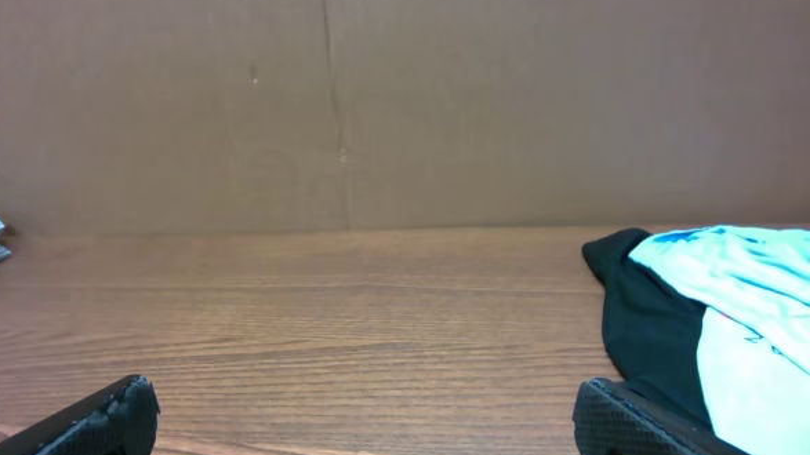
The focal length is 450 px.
- approach-axis distance from fingertips to the black garment at pixel column 645, row 328: 24.0 centimeters.
- the T-shirt at pixel column 756, row 308 separation from fingertips: 43.4 centimeters.
- the black garment at pixel column 645, row 328 left-right offset relative to the gripper: Right: 23.7 centimeters.
